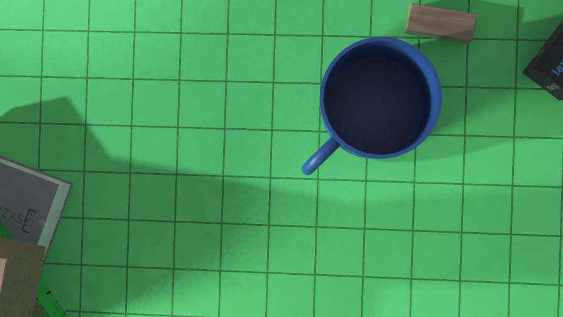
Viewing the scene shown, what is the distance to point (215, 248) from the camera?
60.4cm

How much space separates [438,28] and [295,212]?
0.645 ft

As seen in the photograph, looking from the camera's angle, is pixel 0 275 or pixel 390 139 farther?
pixel 390 139

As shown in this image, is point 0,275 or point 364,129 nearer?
point 0,275

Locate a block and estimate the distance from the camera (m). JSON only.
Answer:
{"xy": [440, 23], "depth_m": 0.573}

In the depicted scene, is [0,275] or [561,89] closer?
[0,275]

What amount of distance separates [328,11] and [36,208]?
0.300 metres

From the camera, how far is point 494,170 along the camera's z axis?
589 millimetres

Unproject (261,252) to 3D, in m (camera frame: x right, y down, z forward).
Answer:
(-0.017, 0.082, 0.602)

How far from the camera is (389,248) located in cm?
59.5

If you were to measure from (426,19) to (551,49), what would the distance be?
0.101 metres

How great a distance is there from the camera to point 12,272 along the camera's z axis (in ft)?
1.628

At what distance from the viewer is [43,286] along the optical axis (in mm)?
572

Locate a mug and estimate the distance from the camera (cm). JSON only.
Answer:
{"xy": [377, 100], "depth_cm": 59.1}

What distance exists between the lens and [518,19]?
1.929 feet

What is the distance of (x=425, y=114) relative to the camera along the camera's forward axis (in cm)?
57.1

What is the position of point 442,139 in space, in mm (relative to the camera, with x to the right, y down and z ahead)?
(138, -16, 592)

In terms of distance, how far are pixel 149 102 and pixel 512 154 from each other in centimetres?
31.7

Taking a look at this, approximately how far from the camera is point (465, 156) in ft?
1.938
